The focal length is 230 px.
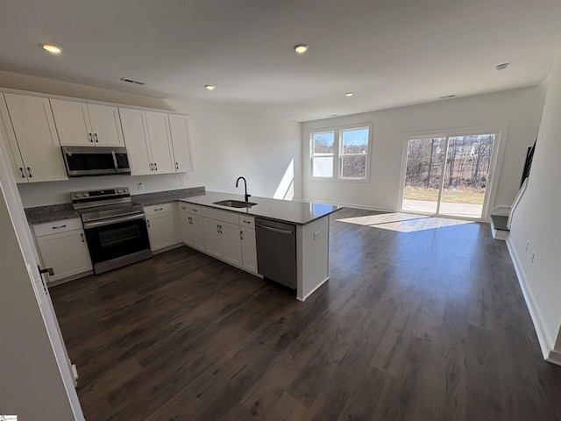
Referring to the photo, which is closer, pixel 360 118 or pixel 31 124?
pixel 31 124

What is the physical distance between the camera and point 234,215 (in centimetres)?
303

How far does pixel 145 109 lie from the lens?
3.59 metres

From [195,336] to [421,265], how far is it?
3062 mm

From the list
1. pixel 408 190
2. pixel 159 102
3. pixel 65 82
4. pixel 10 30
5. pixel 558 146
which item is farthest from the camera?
pixel 408 190

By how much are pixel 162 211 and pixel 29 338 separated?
3455 mm

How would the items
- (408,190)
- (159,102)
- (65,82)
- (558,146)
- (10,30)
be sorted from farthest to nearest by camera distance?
(408,190) > (159,102) > (65,82) > (558,146) > (10,30)

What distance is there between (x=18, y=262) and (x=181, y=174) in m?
4.09

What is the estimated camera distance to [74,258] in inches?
119

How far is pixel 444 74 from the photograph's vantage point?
10.7 ft

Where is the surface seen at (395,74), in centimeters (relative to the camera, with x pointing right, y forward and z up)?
(160, 316, 190)

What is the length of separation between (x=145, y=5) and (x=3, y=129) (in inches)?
95.9

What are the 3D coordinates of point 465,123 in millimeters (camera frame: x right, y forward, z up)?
(3957, 4844, 1861)

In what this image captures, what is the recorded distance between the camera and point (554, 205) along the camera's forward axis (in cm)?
216

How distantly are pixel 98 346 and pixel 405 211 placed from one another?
652 centimetres

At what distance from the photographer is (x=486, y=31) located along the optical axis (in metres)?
2.10

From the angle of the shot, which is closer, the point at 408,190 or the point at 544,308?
the point at 544,308

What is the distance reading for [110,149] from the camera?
3.26 meters

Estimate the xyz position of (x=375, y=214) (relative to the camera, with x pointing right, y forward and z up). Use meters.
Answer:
(2.55, 6.08, -0.11)

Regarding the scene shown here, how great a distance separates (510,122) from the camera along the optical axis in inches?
174

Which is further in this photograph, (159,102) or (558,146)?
(159,102)

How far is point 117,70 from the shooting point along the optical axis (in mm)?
2727

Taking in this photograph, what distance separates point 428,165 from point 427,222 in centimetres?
143
